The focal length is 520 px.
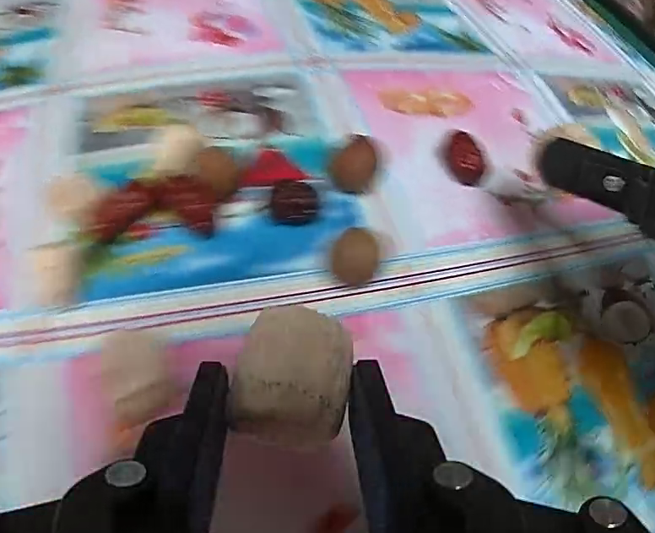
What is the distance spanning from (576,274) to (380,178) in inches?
3.95

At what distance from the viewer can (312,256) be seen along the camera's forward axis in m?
0.20

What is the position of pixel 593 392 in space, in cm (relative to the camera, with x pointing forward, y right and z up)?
(18.1, 10.5, -5.0)

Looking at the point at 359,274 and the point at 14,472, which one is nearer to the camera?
the point at 14,472

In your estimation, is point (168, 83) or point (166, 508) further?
point (168, 83)

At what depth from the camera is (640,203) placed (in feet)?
0.41

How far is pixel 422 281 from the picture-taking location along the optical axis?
201mm

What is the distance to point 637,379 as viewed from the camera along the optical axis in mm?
187

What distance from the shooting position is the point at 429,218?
0.22 meters

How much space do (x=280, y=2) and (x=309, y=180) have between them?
0.566ft

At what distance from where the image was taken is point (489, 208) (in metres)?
0.23

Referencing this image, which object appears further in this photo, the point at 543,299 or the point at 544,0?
the point at 544,0

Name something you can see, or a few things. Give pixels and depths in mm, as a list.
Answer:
- pale round sugarcane chunk (289, 386): 106 mm

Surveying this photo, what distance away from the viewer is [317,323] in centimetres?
11.4

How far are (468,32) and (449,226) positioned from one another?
0.20 meters

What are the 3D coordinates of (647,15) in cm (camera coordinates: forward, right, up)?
(111.0, 90.2, 67.2)

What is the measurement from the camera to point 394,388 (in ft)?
0.57

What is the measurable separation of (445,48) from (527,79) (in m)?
0.06
